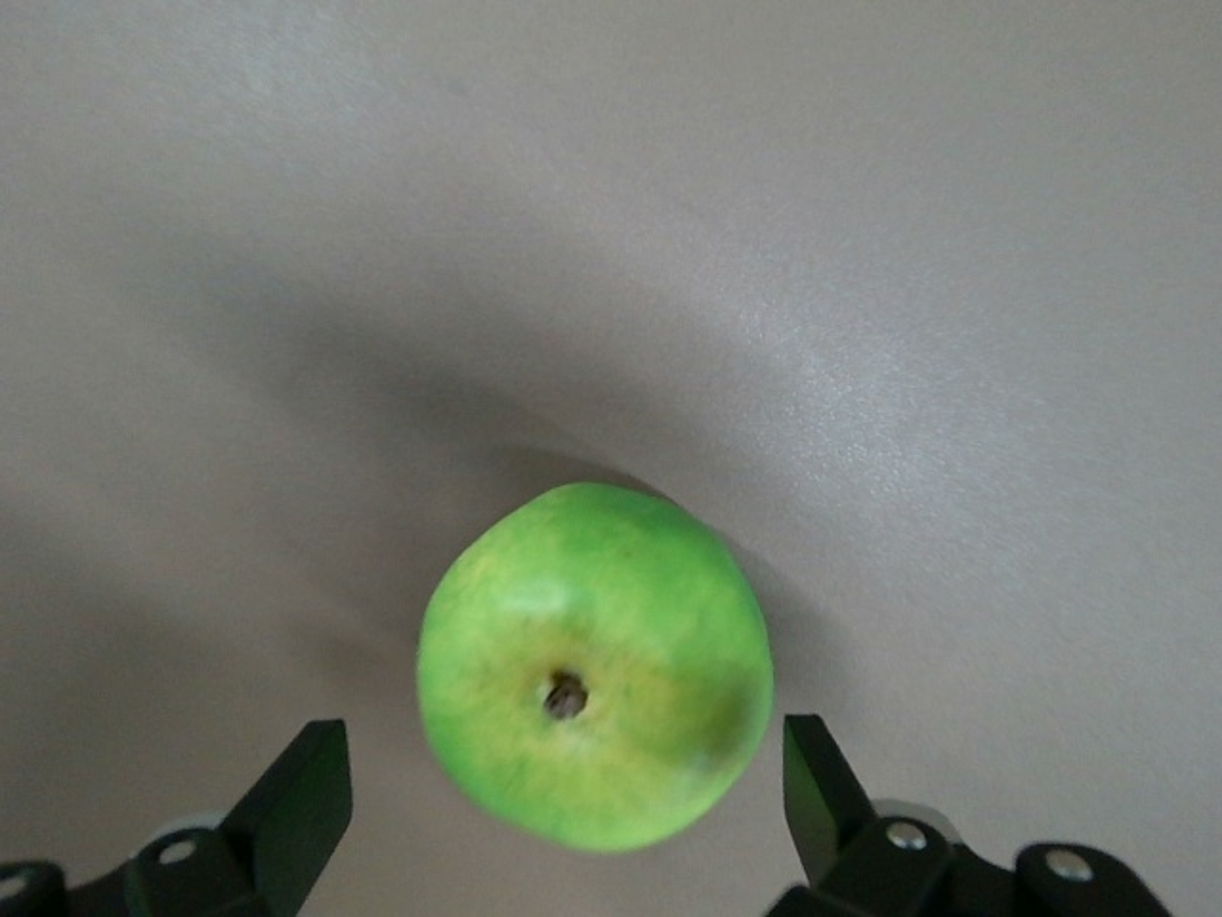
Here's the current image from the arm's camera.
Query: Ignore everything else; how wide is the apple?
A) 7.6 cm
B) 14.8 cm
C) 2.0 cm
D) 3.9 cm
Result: A) 7.6 cm
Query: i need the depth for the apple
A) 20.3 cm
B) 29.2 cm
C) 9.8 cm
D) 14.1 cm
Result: D) 14.1 cm
